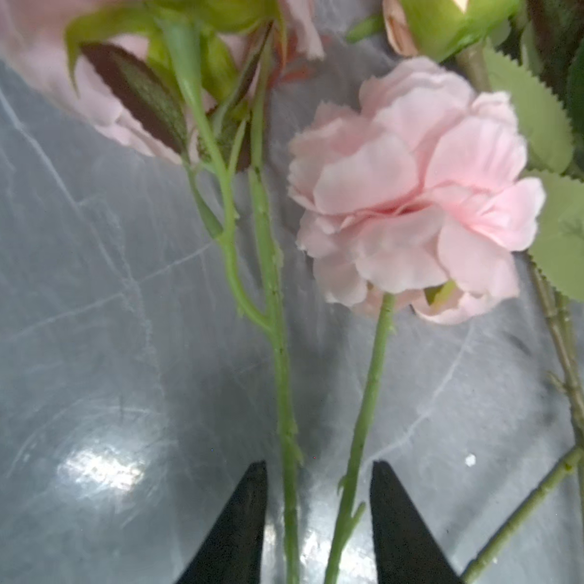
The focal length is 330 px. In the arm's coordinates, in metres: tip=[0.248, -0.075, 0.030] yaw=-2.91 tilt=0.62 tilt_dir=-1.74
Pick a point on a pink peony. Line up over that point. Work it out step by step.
Pink peony: pixel (419, 203)
Spot straight below the gripper: (303, 459)
Gap right in the picture ≈ 0.015 m
Gap up in the picture ≈ 0.069 m
Picture right, in the arm's axes = (cos(yaw), sin(yaw)) = (cos(-2.91), sin(-2.91)) = (-0.973, -0.230)
Picture up, in the arm's axes = (-sin(yaw), cos(yaw)) = (0.230, -0.973)
Move = gap right · picture right + gap up · picture up = 0.015 · (-0.973, -0.230) + 0.069 · (0.230, -0.973) = (0.001, -0.071) m
New position = tip + move = (0.248, -0.075) + (0.001, -0.071) = (0.249, -0.146) m
Length of the move = √(0.001² + (-0.071)²) = 0.071 m
Lined up before moving (within 0.02 m)? 0.071 ≥ 0.02, so no
